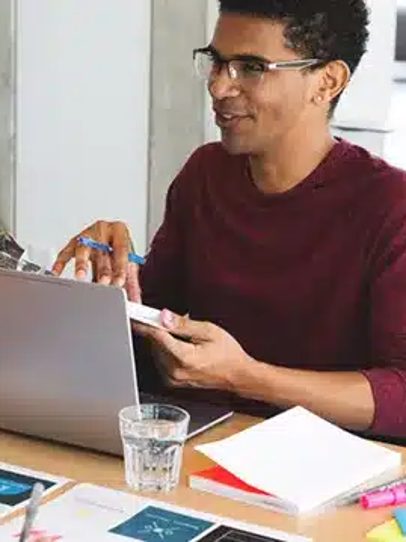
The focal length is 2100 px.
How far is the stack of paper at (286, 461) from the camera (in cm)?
228.7
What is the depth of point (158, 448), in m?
2.262
